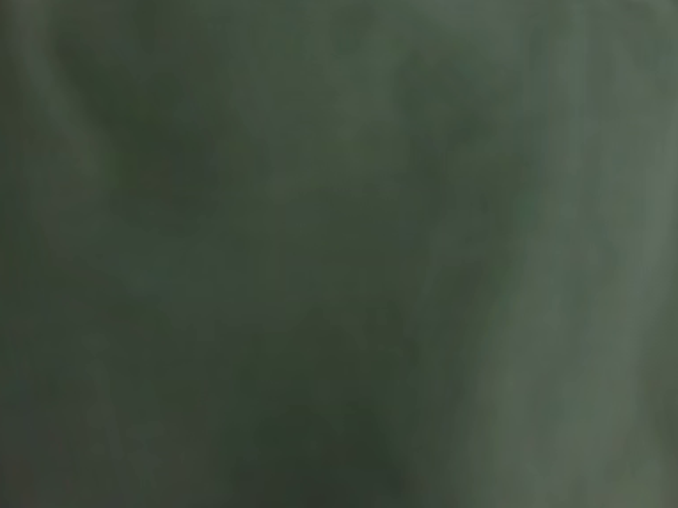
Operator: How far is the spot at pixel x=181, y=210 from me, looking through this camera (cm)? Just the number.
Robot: 17.9
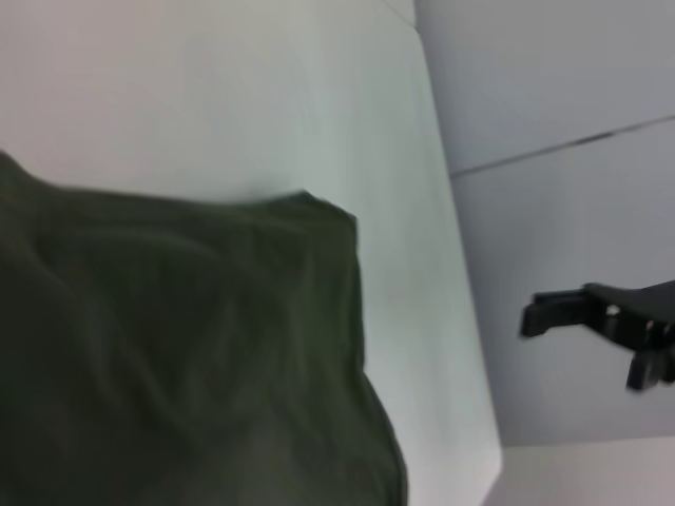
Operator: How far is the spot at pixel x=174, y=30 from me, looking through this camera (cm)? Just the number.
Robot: 36.5
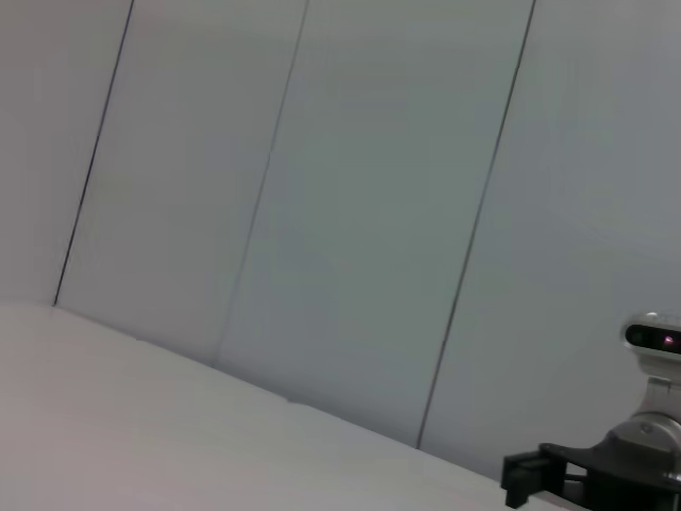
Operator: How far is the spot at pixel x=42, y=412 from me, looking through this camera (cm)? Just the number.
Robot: 66.6
